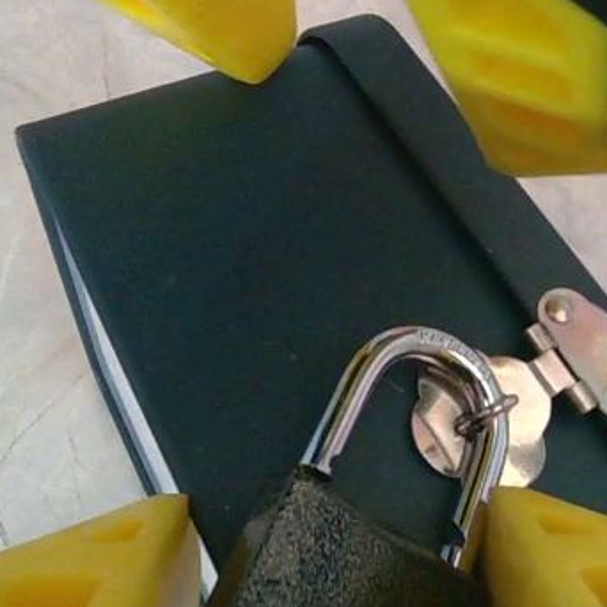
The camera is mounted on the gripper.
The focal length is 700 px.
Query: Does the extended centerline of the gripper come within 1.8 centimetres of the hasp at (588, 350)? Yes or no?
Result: No.
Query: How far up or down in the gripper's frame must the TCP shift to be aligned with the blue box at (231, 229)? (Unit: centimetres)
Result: The gripper should go 2.7 centimetres up.
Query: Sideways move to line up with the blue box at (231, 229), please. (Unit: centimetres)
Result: About 1.7 centimetres to the left, I think.
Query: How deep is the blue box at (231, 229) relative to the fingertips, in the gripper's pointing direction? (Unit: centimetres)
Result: 3.7 centimetres or so.
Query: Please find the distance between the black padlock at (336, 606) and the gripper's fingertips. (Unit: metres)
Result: It measures 0.019 metres.
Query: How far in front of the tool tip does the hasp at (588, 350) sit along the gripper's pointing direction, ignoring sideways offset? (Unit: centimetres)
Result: I'd say 2.6 centimetres.
